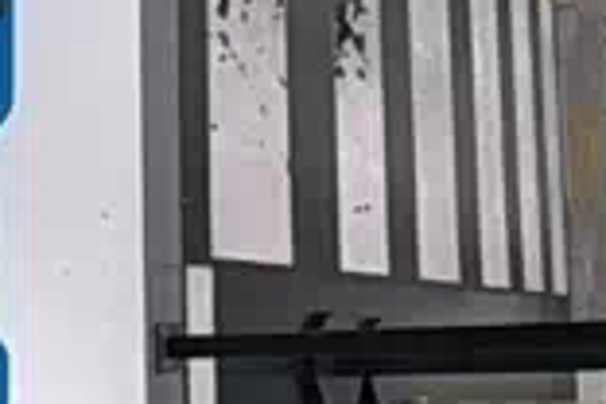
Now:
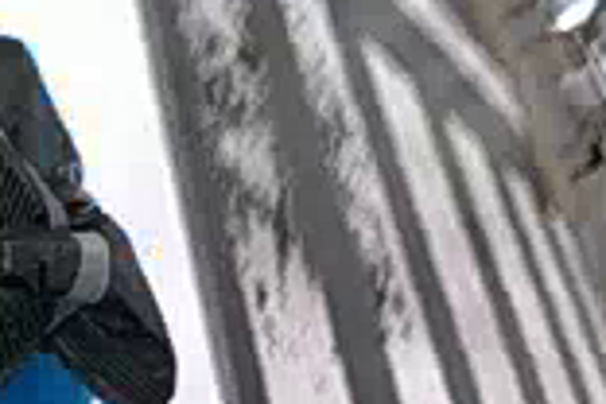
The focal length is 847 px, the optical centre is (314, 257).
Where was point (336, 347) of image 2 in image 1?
[286, 74]
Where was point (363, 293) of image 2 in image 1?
[327, 24]
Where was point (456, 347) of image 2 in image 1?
[405, 102]
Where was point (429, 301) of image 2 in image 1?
[392, 48]
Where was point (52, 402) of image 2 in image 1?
out of view
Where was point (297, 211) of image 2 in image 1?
out of view
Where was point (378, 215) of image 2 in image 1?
out of view
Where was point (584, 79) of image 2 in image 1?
out of view
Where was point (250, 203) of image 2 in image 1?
out of view
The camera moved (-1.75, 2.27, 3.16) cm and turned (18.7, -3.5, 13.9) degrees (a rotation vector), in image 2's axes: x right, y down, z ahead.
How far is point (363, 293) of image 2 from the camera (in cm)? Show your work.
Match in image 1: (327, 24)
Lens distortion: small
With the camera's turn undone = (327, 24) rotated by (-18.7, 3.5, -13.9) degrees = (356, 301)
Parallax in y = 301 - 293 = 8 px, too small to triangulate
Depth by eye ~ 271.5 cm
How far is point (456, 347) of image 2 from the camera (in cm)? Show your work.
Match in image 1: (405, 102)
Lens distortion: small
With the camera's turn undone = (405, 102) rotated by (-18.7, 3.5, -13.9) degrees = (450, 355)
Parallax in y = 355 - 347 = 8 px, too small to triangulate
Depth by eye ~ 325.1 cm
